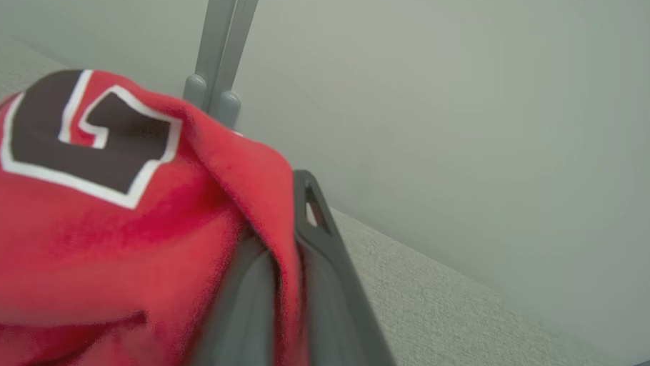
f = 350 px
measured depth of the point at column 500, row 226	64.0 centimetres
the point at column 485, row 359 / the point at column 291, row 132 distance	42.6 centimetres
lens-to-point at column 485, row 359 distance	29.0 centimetres
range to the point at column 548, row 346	34.2 centimetres
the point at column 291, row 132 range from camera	61.0 centimetres
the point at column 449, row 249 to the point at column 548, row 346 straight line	35.3 centimetres
